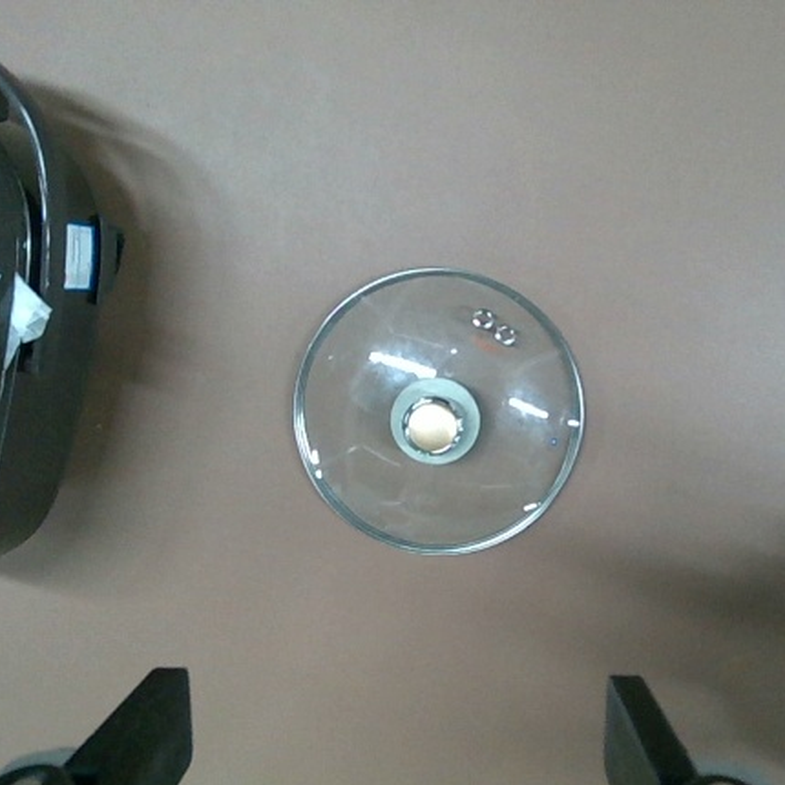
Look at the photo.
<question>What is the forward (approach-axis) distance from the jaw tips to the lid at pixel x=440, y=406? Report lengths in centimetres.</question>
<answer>Approx. 38.6 cm.</answer>
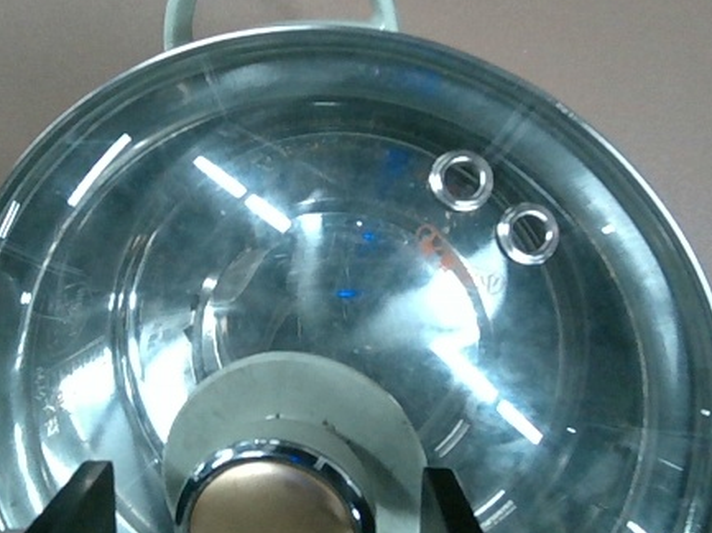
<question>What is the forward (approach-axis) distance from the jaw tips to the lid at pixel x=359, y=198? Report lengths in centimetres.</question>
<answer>Approx. 6.8 cm.</answer>
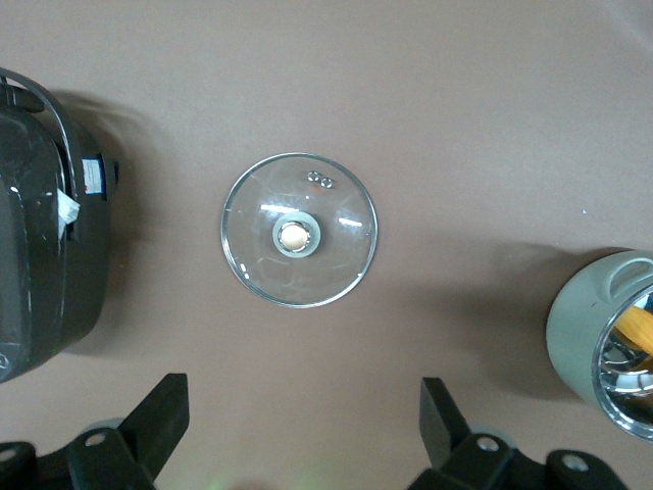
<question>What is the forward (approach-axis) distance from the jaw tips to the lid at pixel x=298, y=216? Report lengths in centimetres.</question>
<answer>Approx. 42.8 cm.</answer>
